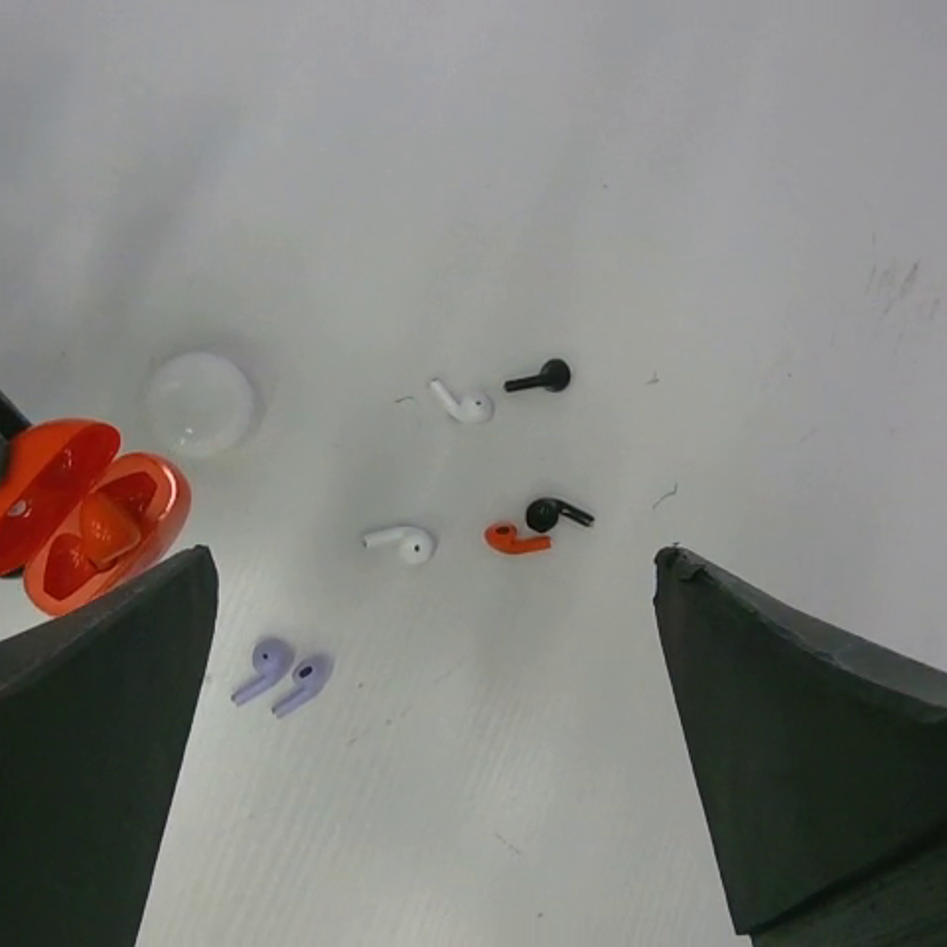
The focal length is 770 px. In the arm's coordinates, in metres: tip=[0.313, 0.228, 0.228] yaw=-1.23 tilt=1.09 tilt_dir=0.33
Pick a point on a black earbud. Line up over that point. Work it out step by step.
Black earbud: pixel (543, 511)
Where the gripper would land: (419, 606)
Gap right in the image ≈ 0.058 m
Gap up in the image ≈ 0.043 m
Image right, in the arm's axes = (cos(yaw), sin(yaw)) = (cos(-1.23), sin(-1.23)) = (0.334, -0.942)
Image up, in the arm's axes = (-sin(yaw), cos(yaw)) = (0.942, 0.334)
Move = gap right × image right + gap up × image up = 0.058 × (0.334, -0.942) + 0.043 × (0.942, 0.334) = (0.060, -0.040) m
Target = tip + move = (0.313, 0.228) + (0.060, -0.040) = (0.373, 0.188) m
Distance to move = √(0.060² + (-0.040)²) = 0.072 m
Already lined up (within 0.02 m)? 0.072 ≥ 0.02, so no
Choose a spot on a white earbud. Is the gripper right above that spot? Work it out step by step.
White earbud: pixel (472, 409)
Where the gripper would land: (419, 606)
Gap right in the image ≈ 0.024 m
Gap up in the image ≈ 0.092 m
Image right, in the arm's axes = (cos(yaw), sin(yaw)) = (cos(-1.23), sin(-1.23)) = (0.334, -0.942)
Image up, in the arm's axes = (-sin(yaw), cos(yaw)) = (0.942, 0.334)
Move = gap right × image right + gap up × image up = 0.024 × (0.334, -0.942) + 0.092 × (0.942, 0.334) = (0.095, 0.008) m
Target = tip + move = (0.313, 0.228) + (0.095, 0.008) = (0.408, 0.236) m
Distance to move = √(0.095² + 0.008²) = 0.095 m
Lined up (within 0.02 m)? 0.095 ≥ 0.02, so no
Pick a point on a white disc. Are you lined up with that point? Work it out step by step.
White disc: pixel (200, 403)
Where the gripper would land: (419, 606)
Gap right in the image ≈ -0.103 m
Gap up in the image ≈ 0.091 m
Image right, in the arm's axes = (cos(yaw), sin(yaw)) = (cos(-1.23), sin(-1.23)) = (0.334, -0.942)
Image up, in the arm's axes = (-sin(yaw), cos(yaw)) = (0.942, 0.334)
Move = gap right × image right + gap up × image up = -0.103 × (0.334, -0.942) + 0.091 × (0.942, 0.334) = (0.051, 0.127) m
Target = tip + move = (0.313, 0.228) + (0.051, 0.127) = (0.364, 0.355) m
Distance to move = √(0.051² + 0.127²) = 0.137 m
Lined up (within 0.02 m)? 0.137 ≥ 0.02, so no
